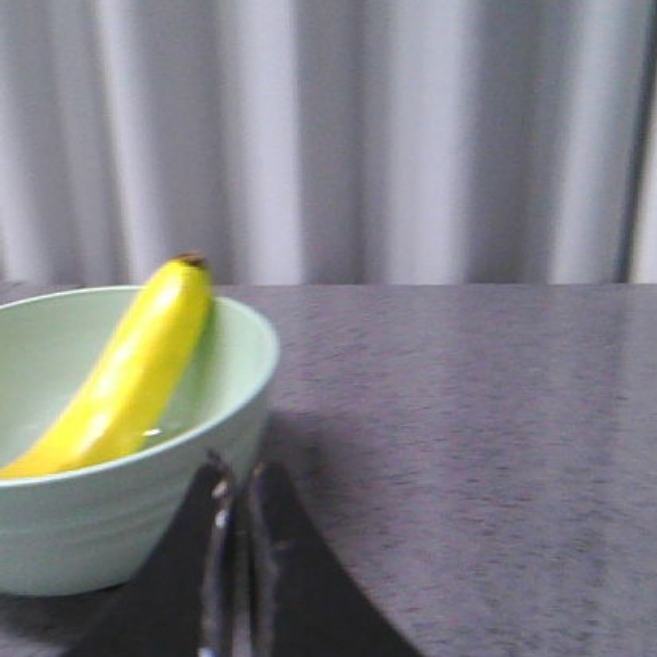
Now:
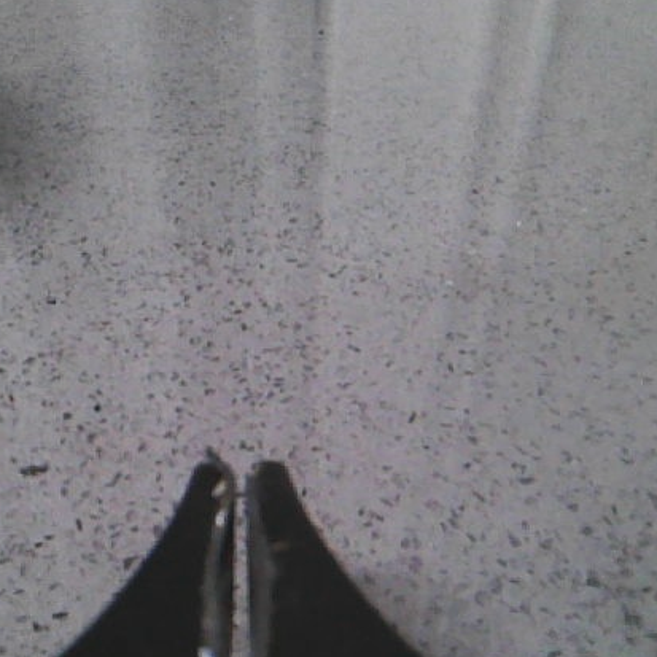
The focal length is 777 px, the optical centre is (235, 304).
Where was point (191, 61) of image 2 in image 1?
[502, 418]
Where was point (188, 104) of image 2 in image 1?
[500, 471]
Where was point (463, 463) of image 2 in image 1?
out of view
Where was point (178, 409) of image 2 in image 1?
out of view
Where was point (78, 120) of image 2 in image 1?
[408, 474]
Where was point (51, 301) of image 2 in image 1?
out of view
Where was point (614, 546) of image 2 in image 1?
out of view
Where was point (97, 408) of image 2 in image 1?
out of view
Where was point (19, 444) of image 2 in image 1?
out of view
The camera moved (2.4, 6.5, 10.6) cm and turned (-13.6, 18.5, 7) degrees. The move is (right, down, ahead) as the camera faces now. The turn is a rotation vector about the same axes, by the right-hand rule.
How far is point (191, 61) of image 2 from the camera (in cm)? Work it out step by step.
In image 1: (502, 418)
Lens distortion: small
With the camera's turn undone = (502, 418) rotated by (13.6, -18.5, -7) degrees = (240, 214)
Shift in y = 214 - 61 = 153 px
Pixels from centre = 214 - 304 = -90 px
Depth = (focal length × move down - pixels from centre × move ahead) / shift = (777 × 6.5 - (-90) × 10.6) / 153 = (5050.5 - (-954)) / 153 = 6004.5 / 153 = 39.2 cm
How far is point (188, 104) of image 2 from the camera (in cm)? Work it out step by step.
In image 1: (500, 471)
Lens distortion: small
With the camera's turn undone = (500, 471) rotated by (13.6, -18.5, -7) degrees = (243, 263)
Shift in y = 263 - 104 = 159 px
Pixels from centre = 263 - 304 = -41 px
Depth = (focal length × move down - pixels from centre × move ahead) / shift = (777 × 6.5 - (-41) × 10.6) / 159 = (5050.5 - (-434.6)) / 159 = 5485.1 / 159 = 34.5 cm
